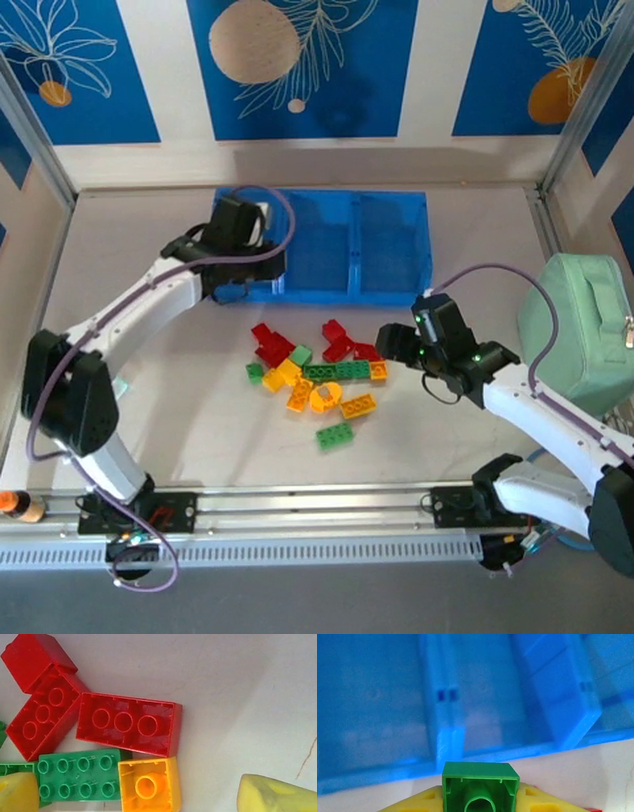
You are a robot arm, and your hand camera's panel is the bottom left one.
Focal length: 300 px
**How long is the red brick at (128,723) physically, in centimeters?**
6.5 cm.

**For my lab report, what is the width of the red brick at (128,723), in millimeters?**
31 mm.

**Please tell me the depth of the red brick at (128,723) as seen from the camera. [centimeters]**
18.8 cm.

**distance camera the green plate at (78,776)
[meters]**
0.196 m.

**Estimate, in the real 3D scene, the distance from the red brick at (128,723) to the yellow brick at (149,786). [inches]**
1.6 in.

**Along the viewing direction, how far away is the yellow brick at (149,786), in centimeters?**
18.0 cm.

